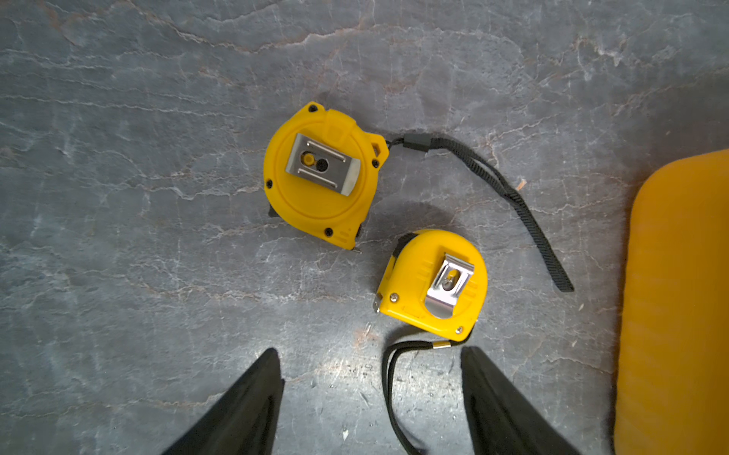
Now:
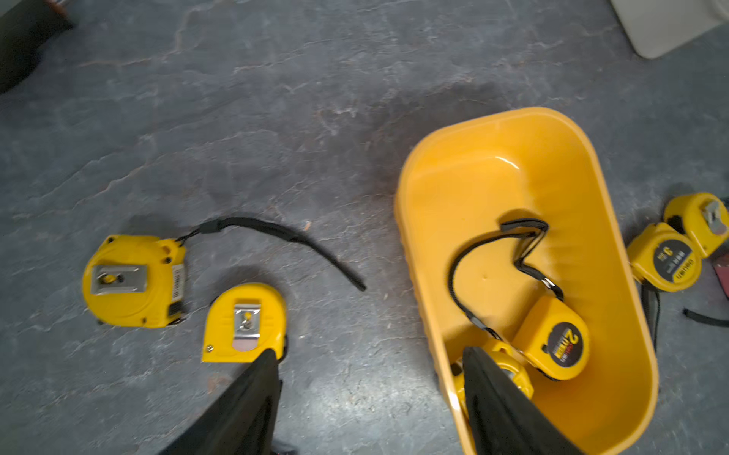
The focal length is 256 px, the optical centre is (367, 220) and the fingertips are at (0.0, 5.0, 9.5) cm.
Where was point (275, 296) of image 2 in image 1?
[483, 260]
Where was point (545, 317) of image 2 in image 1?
out of view
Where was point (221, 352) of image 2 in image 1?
[408, 308]
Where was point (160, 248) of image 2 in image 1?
[371, 145]
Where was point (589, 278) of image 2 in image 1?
out of view
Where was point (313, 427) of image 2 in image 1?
[456, 431]
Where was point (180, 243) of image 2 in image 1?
[384, 149]
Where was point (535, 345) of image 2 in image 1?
out of view
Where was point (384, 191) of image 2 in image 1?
[620, 176]
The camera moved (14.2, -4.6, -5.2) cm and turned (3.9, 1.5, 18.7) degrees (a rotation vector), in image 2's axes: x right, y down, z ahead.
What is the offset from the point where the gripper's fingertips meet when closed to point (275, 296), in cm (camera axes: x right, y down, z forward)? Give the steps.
Same point in image 1: (483, 260)
Lens distortion: small
Corrected for the turn = (483, 260) rotated by (-3.9, -1.5, -18.7) degrees = (485, 239)
Shift in x = 485 - 275 = 210 px
Pixels from centre = 485 - 367 = 118 px
Depth = (focal length * move right - pixels from centre * move ahead) / shift = (256 * 14.2 - 118 * (-5.2)) / 210 = (3635.2 - (-613.6)) / 210 = 4248.8 / 210 = 20.2 cm
Right of the camera: about -7.3 cm
Down from the camera: about 5.6 cm
From the fingertips = (right, down, depth) - fingertips = (-7.3, 5.6, 20.2) - (0.0, 5.0, 9.5) = (-7.3, 0.6, 10.7) cm
Is that point where the fingertips would close? no
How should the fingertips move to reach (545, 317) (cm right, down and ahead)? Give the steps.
Same point in image 1: out of view, so can't triangulate
Depth: about 22.9 cm
Right of the camera: about 16.0 cm
Down from the camera: about 8.1 cm
From the fingertips = (right, down, depth) - fingertips = (16.0, 8.1, 22.9) - (0.0, 5.0, 9.5) = (16.0, 3.1, 13.4) cm
Is that point where the fingertips would close? no
